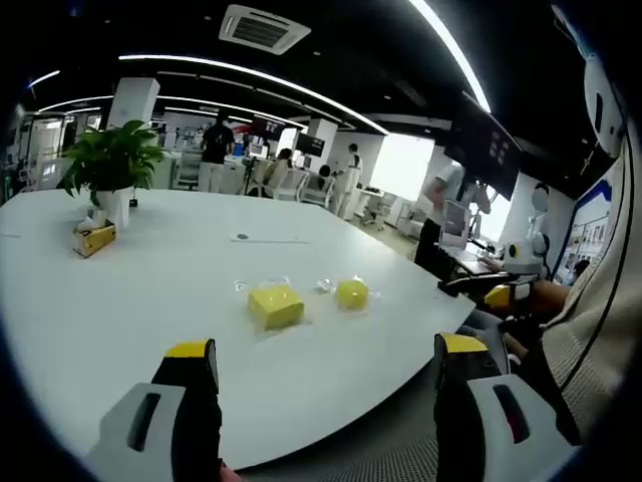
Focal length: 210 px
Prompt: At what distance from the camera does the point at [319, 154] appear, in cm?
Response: 390.5 cm

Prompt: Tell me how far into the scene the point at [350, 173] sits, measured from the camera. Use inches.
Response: 146.5 in

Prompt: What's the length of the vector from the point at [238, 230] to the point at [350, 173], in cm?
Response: 333.8 cm

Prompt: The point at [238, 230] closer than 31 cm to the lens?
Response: No

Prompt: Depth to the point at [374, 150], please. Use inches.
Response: 229.6 in

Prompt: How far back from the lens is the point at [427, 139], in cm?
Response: 474.1 cm

